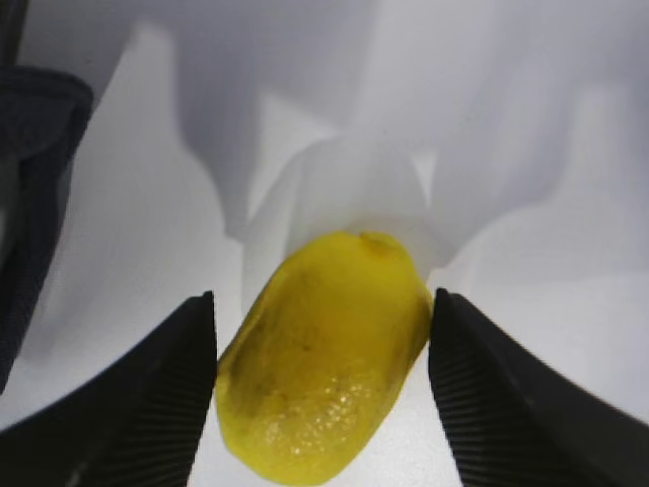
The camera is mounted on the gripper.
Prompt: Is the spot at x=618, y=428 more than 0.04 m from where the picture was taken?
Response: yep

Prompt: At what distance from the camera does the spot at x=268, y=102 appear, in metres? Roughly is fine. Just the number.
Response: 0.15

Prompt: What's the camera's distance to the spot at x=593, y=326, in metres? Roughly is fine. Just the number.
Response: 0.15

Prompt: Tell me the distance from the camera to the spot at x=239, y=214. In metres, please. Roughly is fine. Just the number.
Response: 0.16

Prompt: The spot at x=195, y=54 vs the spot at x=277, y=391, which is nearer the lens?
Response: spot at x=277, y=391

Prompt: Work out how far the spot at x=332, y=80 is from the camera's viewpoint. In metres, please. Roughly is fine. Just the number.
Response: 0.14

